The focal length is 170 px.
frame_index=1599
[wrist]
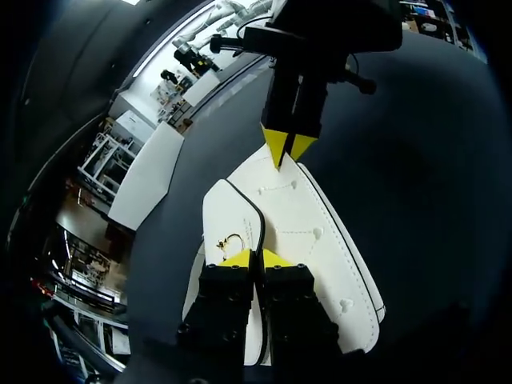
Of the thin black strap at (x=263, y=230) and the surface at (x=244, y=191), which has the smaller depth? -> the thin black strap at (x=263, y=230)
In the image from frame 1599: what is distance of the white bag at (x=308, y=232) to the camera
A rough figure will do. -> roughly 111 millimeters
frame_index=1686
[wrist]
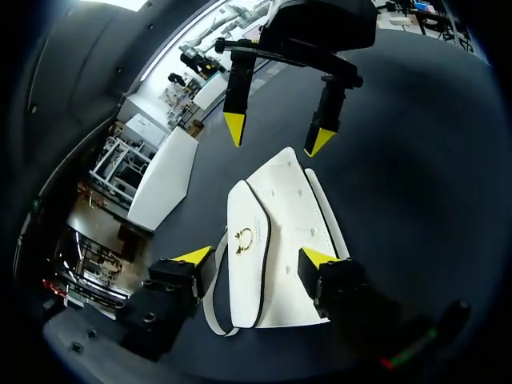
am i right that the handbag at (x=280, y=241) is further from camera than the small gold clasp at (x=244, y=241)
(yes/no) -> no
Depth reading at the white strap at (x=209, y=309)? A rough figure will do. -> roughly 234 millimeters
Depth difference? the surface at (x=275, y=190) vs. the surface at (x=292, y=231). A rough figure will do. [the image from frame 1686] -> roughly 44 millimeters
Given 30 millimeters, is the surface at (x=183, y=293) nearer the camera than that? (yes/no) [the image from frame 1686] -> no
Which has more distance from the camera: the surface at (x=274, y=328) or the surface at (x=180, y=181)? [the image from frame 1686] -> the surface at (x=180, y=181)
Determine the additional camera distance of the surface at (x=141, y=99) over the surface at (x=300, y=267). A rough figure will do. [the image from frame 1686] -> roughly 4124 millimeters
